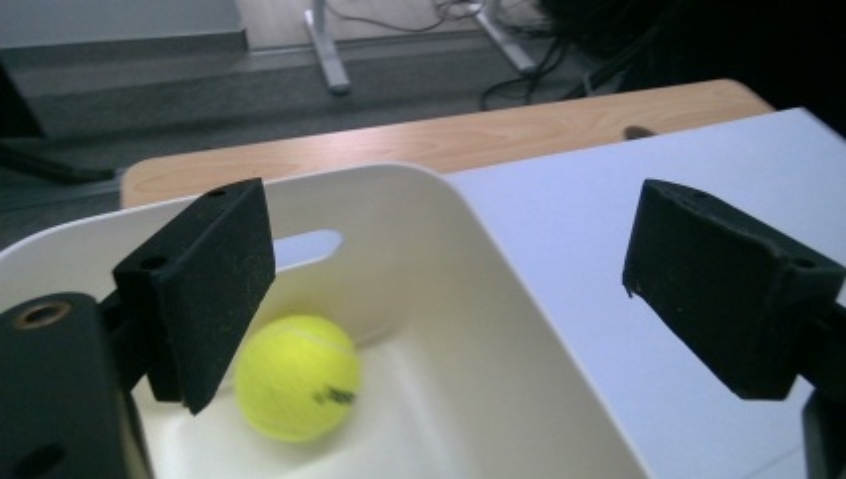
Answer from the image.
Operator: Ignore everything else; how wide is the tennis ball at (298, 368)?
A: 0.127 m
B: 0.063 m
Robot: B
